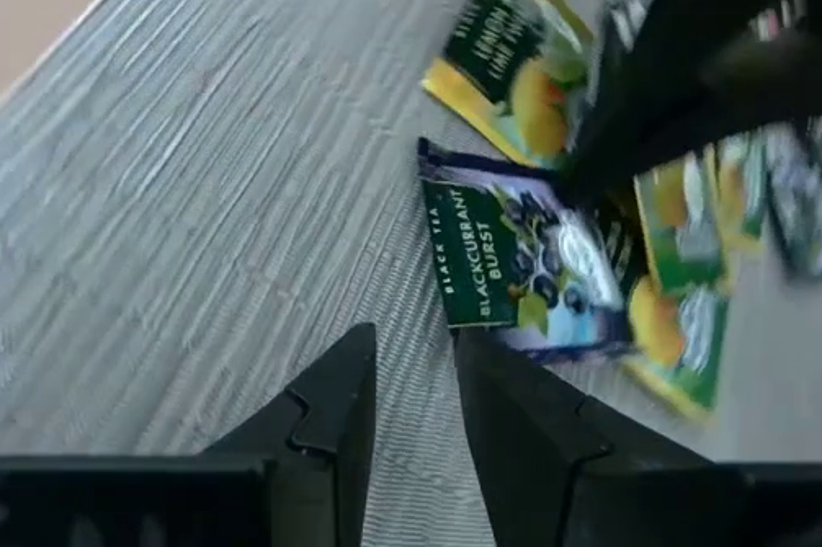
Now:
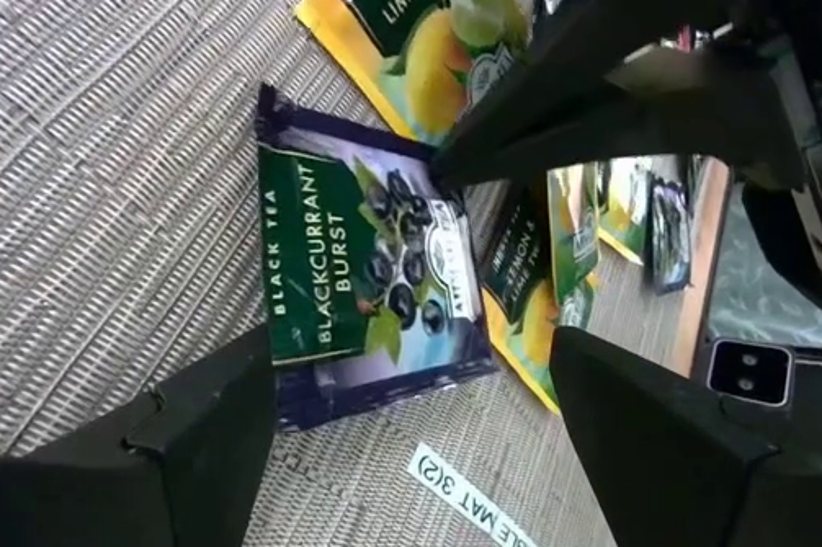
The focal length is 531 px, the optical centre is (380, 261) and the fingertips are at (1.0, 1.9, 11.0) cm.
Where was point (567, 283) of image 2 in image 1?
[674, 276]
